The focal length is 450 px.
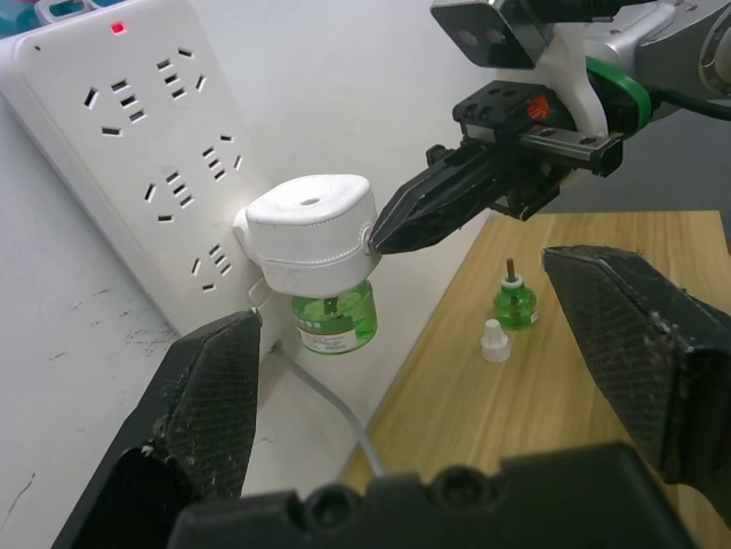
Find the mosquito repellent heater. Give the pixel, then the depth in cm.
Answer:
[311,228], 18.6 cm

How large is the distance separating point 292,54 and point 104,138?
6.66 inches

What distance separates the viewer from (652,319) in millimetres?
67

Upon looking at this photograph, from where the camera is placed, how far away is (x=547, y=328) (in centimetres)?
45.7

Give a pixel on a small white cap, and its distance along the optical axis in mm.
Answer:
(493, 340), 429 mm

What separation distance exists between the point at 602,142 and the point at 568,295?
0.365 ft

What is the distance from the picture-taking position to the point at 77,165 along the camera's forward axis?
16.5cm

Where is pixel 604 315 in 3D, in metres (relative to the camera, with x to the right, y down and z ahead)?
(0.043, 0.008, 0.081)

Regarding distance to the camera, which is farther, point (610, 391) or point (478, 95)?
point (478, 95)

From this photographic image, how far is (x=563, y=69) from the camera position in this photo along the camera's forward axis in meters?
0.20

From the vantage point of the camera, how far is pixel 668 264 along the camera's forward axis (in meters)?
0.50

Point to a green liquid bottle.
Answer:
(332, 323)

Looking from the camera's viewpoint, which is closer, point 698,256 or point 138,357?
point 138,357

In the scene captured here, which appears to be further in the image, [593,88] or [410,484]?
[593,88]

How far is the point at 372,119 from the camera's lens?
39.9 centimetres

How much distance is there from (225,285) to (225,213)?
0.04 metres

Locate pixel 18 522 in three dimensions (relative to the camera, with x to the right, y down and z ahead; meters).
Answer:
(-0.144, 0.103, 0.186)

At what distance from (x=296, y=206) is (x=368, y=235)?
0.03 meters

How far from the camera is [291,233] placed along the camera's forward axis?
188 mm

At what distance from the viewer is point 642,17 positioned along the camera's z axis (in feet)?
0.75
